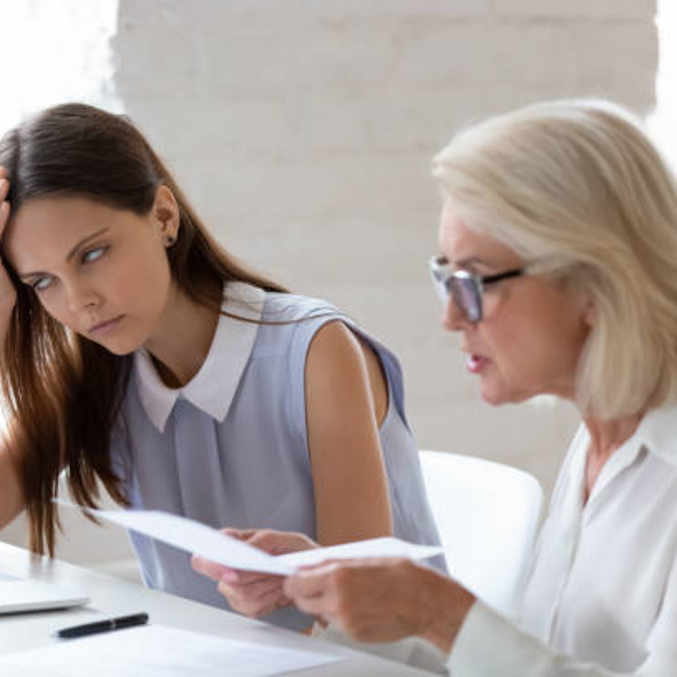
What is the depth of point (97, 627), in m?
2.471
